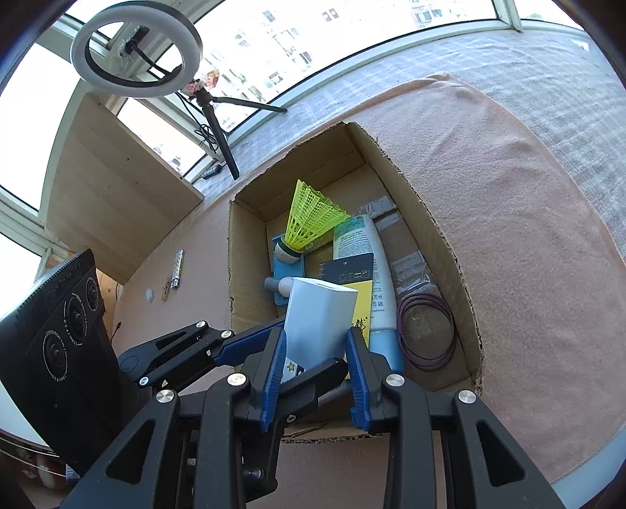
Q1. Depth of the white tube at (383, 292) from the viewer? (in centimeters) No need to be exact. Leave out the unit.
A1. 17

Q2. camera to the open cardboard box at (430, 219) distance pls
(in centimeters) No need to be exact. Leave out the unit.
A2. 13

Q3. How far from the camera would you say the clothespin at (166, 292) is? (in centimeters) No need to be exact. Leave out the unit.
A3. 43

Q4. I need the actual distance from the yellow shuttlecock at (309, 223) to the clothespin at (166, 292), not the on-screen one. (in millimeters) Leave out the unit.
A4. 377

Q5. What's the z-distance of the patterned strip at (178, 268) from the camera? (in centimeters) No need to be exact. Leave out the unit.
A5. 42

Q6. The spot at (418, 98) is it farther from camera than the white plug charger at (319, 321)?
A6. yep

